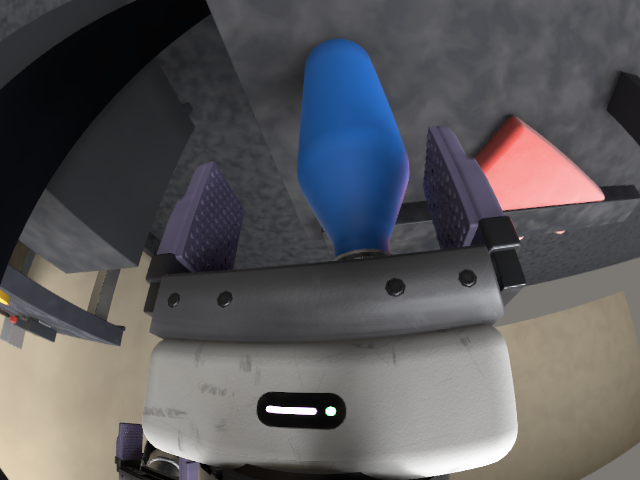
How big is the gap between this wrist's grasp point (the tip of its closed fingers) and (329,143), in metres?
0.017

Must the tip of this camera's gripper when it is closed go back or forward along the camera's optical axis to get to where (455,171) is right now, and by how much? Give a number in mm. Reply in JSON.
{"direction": "back", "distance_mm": 40}

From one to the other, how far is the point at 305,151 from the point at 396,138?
4.9 centimetres

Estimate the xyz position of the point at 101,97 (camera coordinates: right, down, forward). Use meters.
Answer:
(-0.244, -0.159, 0.218)

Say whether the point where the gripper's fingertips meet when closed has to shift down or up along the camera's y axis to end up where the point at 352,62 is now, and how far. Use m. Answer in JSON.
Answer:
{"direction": "up", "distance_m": 0.102}

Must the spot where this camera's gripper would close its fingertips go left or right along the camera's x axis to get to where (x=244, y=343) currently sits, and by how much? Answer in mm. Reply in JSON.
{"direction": "left", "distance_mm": 20}

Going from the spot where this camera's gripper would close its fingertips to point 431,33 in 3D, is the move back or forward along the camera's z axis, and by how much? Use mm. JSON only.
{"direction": "forward", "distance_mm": 79}

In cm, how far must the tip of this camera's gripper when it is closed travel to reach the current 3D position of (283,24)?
18.9

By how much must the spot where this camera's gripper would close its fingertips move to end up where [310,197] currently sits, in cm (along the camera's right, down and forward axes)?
(-0.7, 1.0, 1.7)

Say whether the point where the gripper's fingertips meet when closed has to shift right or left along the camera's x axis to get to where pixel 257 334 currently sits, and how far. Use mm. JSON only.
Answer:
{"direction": "left", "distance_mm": 16}

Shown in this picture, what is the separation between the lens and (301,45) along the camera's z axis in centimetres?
22.6

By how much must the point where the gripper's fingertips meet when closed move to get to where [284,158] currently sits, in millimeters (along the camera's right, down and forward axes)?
(-48, -74, 226)

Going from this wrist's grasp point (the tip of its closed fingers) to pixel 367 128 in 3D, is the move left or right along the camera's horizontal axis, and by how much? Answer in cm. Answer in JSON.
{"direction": "right", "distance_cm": 2.2}

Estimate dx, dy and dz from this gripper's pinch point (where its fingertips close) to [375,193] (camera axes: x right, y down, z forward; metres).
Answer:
(0.024, 0.010, -0.001)

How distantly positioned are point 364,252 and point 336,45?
197mm

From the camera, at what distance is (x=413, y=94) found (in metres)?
0.270

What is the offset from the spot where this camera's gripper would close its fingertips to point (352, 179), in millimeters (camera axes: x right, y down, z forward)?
(13, 4, -1)

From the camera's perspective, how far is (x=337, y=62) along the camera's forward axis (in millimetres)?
181

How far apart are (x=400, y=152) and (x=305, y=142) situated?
0.051m

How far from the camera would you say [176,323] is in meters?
0.068
